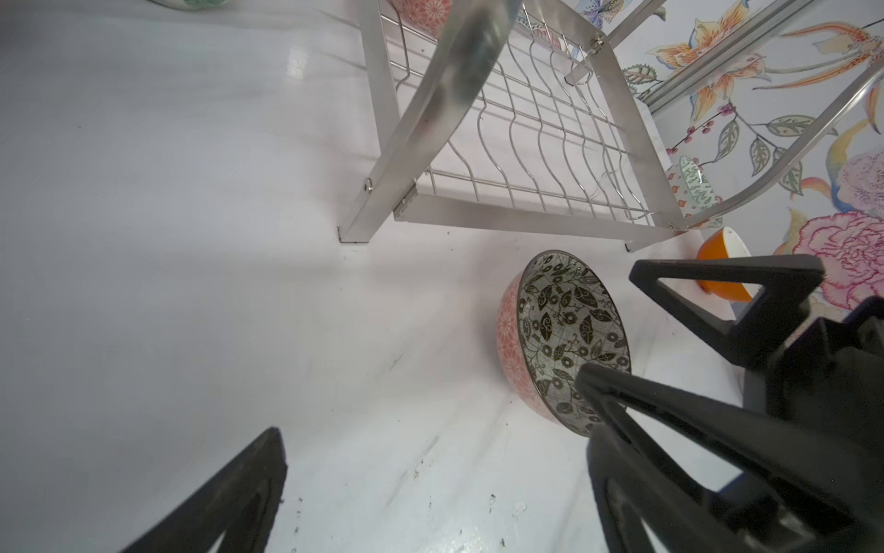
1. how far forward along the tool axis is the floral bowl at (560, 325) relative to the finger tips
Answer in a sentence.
Along where the gripper points, the separation between its tips and the floral bowl at (560, 325) is 13.8 cm.
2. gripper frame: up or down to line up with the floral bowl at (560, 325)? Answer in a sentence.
To aim directly at the floral bowl at (560, 325), the end effector must shift, in its own frame, down.
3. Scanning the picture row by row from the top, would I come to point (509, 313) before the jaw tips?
Yes.
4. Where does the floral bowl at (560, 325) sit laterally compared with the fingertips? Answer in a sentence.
The off-center distance of the floral bowl at (560, 325) from the gripper centerline is 9.6 cm to the right.
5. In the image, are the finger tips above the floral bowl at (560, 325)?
No.
